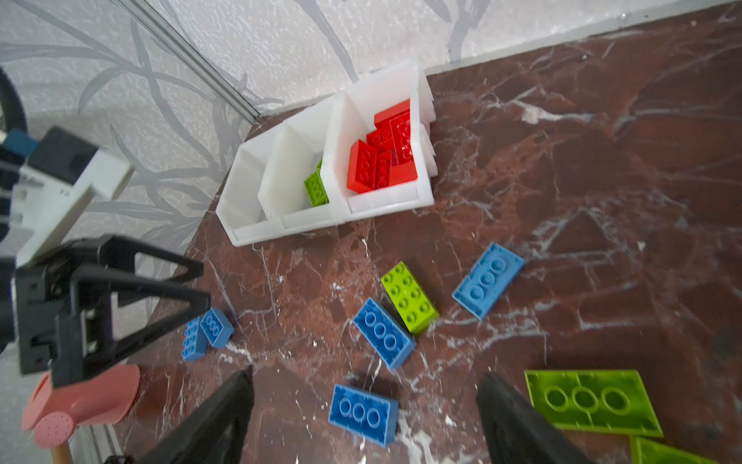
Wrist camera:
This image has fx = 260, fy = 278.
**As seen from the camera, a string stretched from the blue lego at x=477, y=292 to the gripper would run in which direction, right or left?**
Left.

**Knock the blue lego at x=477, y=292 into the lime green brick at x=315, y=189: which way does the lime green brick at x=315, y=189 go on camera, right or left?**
Left.

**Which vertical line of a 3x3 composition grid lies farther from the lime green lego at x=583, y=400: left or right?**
Left.

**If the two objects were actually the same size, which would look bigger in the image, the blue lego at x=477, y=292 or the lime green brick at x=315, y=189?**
The blue lego.

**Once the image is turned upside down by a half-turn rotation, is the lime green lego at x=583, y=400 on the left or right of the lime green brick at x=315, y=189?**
Left.

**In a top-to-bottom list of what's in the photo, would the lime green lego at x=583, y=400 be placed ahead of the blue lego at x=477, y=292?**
No.

